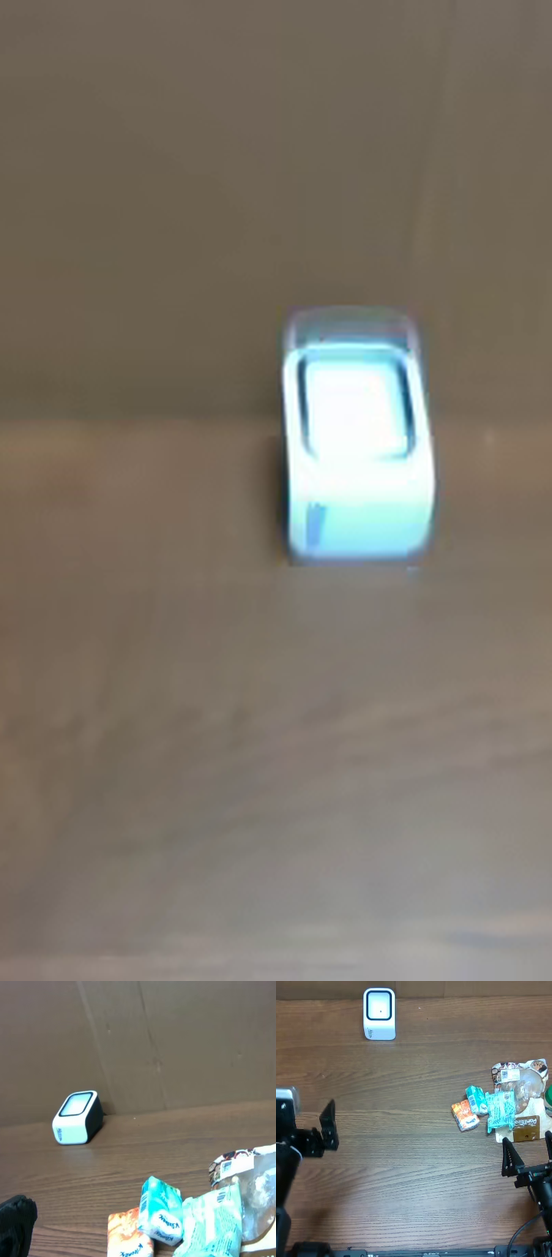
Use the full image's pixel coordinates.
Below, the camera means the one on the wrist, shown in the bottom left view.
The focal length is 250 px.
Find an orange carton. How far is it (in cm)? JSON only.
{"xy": [128, 1234], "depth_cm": 28.5}
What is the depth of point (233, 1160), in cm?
36.1
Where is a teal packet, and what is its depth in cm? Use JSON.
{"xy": [161, 1210], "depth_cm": 29.1}
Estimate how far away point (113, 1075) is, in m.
0.66
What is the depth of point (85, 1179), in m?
0.45
